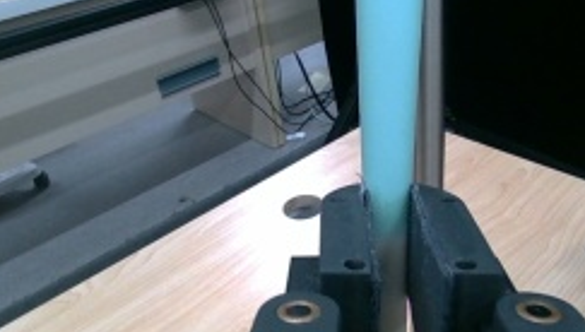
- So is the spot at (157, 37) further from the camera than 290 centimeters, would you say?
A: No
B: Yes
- A
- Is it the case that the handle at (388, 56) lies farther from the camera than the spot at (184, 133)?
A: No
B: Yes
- A
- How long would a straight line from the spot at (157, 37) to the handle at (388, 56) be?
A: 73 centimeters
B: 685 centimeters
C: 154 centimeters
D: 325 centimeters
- C
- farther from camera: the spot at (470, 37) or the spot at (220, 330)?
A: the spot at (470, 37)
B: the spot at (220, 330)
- A
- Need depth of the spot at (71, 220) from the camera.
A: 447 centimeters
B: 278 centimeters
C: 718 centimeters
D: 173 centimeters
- D
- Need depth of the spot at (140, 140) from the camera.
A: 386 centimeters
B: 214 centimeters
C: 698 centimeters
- B
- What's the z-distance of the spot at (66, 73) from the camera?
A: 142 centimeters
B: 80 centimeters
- A
